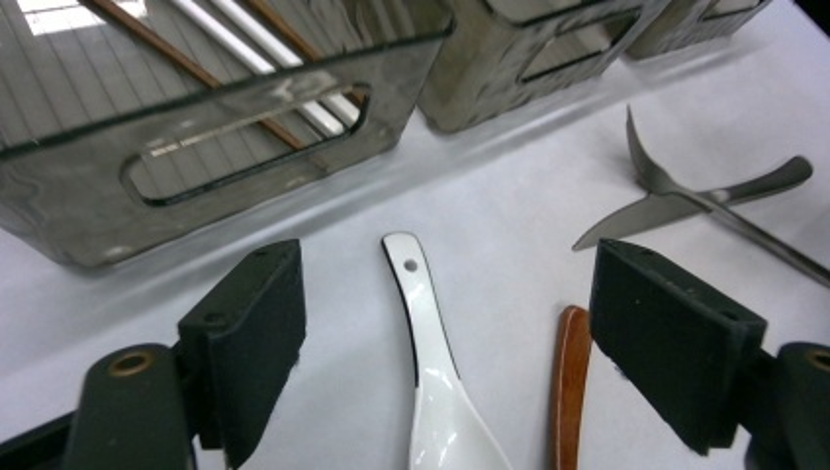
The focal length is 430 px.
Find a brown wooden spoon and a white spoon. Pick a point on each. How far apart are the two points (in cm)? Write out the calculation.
Brown wooden spoon: at (568, 390), depth ≈ 18.7 cm
White spoon: at (431, 361), depth ≈ 17.6 cm
Difference across the image ≈ 6.3 cm
Depth difference = 18.7 - 17.6 = 1.1 cm
Straight-line distance = √(difference across the image² + depth difference²) = √(6.3² + 1.1²) = 6.4 cm
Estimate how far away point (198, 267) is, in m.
0.168
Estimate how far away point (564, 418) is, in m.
0.182
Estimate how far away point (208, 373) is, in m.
0.064
